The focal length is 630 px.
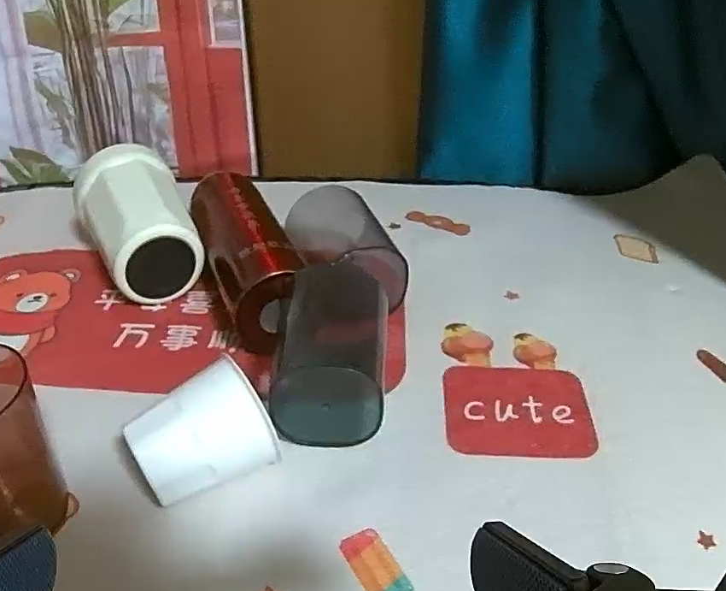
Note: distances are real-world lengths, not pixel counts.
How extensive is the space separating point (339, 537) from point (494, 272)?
0.911ft

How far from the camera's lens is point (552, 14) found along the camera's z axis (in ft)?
1.687

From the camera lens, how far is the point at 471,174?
2.177 feet

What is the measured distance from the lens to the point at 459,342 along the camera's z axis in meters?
0.433

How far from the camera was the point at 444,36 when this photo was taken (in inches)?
22.29

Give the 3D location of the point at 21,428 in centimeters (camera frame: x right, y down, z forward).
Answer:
(-15.1, 5.7, 25.2)

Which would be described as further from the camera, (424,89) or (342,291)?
(424,89)

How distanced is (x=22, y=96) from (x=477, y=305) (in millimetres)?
690

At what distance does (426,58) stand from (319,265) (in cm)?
30.9

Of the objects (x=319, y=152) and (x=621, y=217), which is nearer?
(x=621, y=217)

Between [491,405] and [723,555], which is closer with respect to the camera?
[723,555]

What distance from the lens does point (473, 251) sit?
0.539 metres

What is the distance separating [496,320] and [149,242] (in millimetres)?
252

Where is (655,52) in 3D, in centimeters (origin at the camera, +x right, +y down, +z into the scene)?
(26.2, -21.7, 49.4)

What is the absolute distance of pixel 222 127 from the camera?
2.782 feet

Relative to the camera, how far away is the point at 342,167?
77.9 centimetres

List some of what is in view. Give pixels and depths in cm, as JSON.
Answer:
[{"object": "white cloth", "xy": [594, 293], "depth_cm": 49.0}, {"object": "dark grey cup", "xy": [329, 362], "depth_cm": 32.2}, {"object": "cream cup", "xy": [137, 229], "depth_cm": 42.6}, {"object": "small white cup", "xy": [205, 434], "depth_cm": 29.3}, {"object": "red cup", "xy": [248, 259], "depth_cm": 41.3}]

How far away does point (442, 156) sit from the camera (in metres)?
0.652
